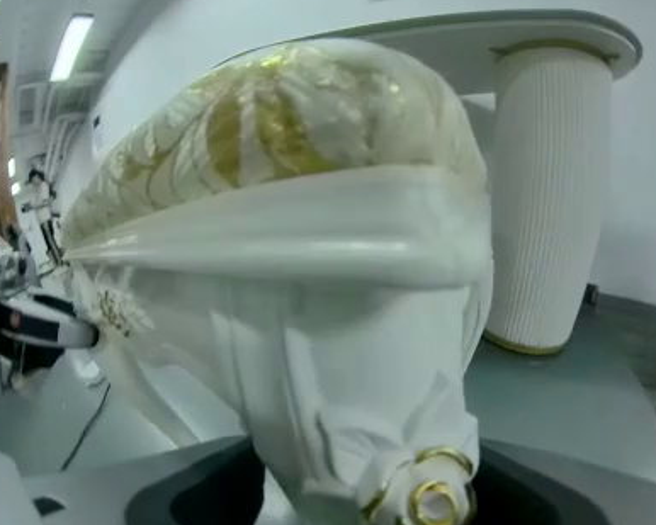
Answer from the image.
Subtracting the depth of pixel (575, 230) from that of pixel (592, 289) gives 10 inches.
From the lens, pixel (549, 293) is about 18 inches away.
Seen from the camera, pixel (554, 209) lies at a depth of 17 inches.
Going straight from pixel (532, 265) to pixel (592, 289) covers 23 inches.
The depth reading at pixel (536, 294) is 19 inches.
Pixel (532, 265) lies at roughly 19 inches from the camera.
